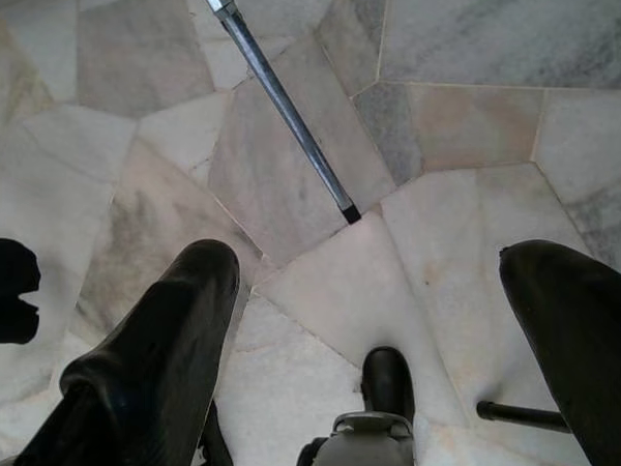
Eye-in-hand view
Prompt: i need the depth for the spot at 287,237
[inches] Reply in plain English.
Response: From the viewpoint of this photo, the spot at 287,237 is 27.1 inches away.

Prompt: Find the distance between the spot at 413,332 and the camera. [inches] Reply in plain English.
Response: The depth of the spot at 413,332 is 24.8 inches.

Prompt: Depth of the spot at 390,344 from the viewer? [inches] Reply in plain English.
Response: Measured from the camera, the spot at 390,344 is 25.0 inches away.

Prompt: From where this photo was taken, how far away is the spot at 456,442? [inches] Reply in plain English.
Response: The distance from the camera to the spot at 456,442 is 23.7 inches.

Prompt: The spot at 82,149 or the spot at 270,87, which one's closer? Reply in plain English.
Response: Comparing how far the spot at 270,87 and the spot at 82,149 are from the camera, the nearer is the spot at 270,87.

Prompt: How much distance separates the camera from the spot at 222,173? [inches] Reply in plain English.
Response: The distance between the lens and the spot at 222,173 is 28.5 inches.

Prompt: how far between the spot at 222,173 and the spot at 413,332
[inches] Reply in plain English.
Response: The vector from the spot at 222,173 to the spot at 413,332 has a length of 16.2 inches.

